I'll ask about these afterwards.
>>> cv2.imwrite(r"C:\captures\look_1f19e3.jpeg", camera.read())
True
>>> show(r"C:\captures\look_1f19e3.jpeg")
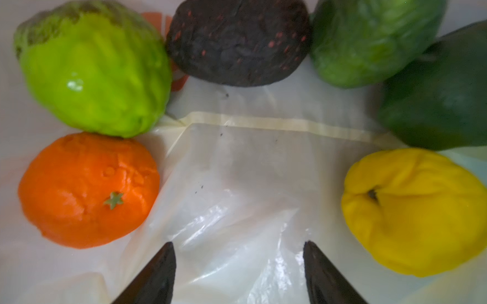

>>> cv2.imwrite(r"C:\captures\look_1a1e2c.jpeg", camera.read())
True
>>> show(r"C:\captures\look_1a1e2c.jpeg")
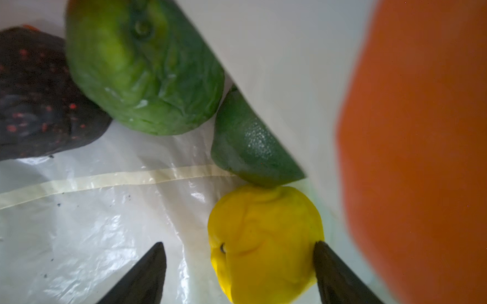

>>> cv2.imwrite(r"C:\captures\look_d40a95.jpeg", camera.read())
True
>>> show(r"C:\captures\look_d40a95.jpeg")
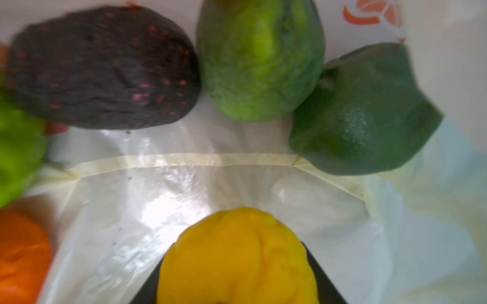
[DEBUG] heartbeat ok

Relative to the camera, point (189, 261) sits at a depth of 65 mm.
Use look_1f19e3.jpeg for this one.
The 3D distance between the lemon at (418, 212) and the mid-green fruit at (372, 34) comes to 81 mm.
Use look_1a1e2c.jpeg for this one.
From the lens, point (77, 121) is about 80 mm away.
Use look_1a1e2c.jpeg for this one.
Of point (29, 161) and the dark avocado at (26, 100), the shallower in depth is the dark avocado at (26, 100).
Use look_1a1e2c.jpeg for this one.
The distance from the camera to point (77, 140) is 87 mm.
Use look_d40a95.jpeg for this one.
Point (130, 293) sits 148 mm from the camera.
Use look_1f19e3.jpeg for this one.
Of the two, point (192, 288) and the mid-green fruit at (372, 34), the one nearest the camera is the mid-green fruit at (372, 34).
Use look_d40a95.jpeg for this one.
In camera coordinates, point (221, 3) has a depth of 60 mm.
